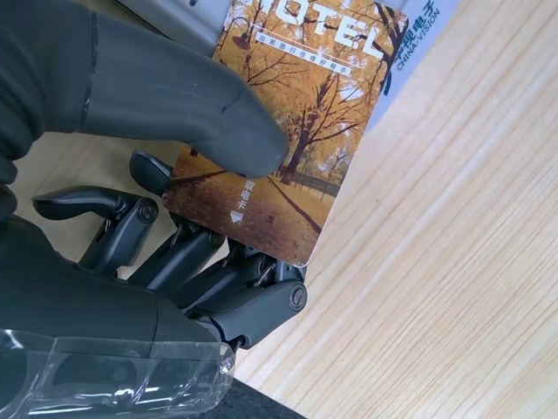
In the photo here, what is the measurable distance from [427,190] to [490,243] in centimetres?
4.0

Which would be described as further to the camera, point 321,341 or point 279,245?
point 321,341

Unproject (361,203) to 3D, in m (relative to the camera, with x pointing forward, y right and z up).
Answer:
(0.151, 0.033, 0.002)

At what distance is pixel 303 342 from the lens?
0.17m

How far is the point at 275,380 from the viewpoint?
16.9cm

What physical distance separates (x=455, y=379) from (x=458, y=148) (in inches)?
4.35

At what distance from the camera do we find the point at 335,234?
0.15 meters

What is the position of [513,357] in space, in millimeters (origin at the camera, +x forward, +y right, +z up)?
(180, 113, -71)

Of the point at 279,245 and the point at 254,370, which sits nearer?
the point at 279,245

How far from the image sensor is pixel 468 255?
0.16 metres

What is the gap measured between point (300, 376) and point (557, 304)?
4.89 inches

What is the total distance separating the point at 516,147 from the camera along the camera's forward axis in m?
0.15

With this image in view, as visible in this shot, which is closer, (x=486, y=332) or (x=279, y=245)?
(x=279, y=245)

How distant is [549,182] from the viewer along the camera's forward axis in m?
0.16

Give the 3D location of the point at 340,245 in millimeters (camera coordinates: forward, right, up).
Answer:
(155, 25, -15)

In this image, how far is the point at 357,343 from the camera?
16.8cm

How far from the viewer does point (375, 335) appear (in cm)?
16.8

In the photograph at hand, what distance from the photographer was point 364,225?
0.15 meters

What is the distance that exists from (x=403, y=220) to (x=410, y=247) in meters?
0.01

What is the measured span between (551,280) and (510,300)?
20 millimetres
